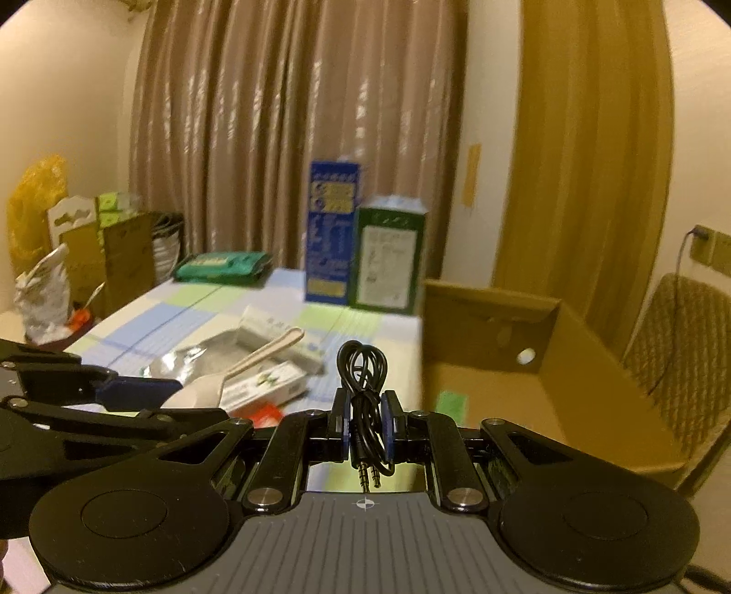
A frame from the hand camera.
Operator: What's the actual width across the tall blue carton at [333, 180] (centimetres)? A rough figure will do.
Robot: To fit around the tall blue carton at [333, 180], the fingers should spread 9 cm.
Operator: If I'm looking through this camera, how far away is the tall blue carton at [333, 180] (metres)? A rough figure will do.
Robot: The estimated depth of the tall blue carton at [333, 180] from the camera is 0.56 m.
